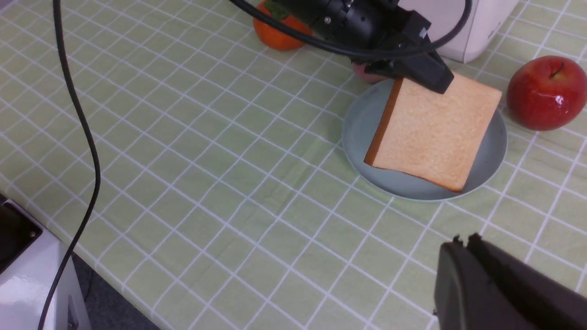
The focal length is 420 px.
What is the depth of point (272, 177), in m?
0.515
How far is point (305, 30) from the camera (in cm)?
58.4
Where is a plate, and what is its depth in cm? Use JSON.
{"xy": [408, 187], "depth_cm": 47.6}
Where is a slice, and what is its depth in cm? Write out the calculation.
Position in the image: (433, 125)
Edges: (385, 108), (479, 145)
Apparent size = √((479 − 385)² + (145 − 108)²) = 101 px
Physical size ≈ 10.3 cm
Distance = focal length × physical size ÷ apparent size = 420 × 10.3 ÷ 101 = 42.8 cm
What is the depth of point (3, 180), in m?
0.580
